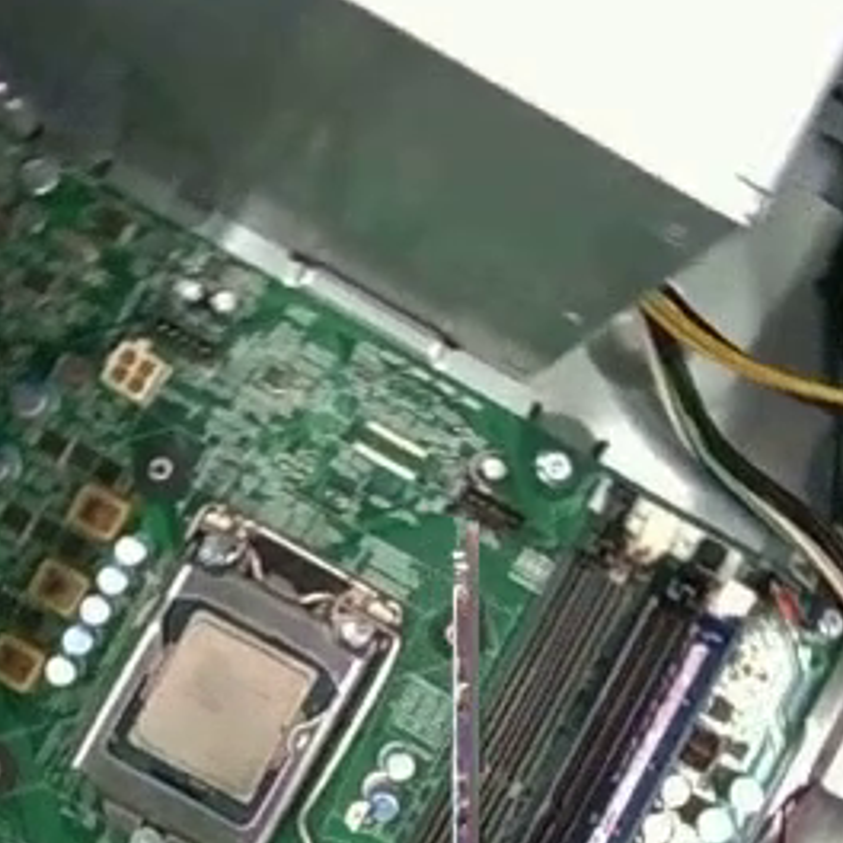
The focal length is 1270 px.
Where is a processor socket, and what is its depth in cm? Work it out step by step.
Location: (263, 649)
Endpoints: (171, 834), (313, 555)
Span in pixels = √((313 - 171)² + (834 - 555)²) = 313 px
Physical span ≈ 6.7 cm
Distance from the camera = focal length × physical span / span in pixels = 1270 × 6.7 / 313 = 27.2 cm
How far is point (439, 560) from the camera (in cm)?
28.3
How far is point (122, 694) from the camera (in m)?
0.27
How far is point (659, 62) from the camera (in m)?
0.15
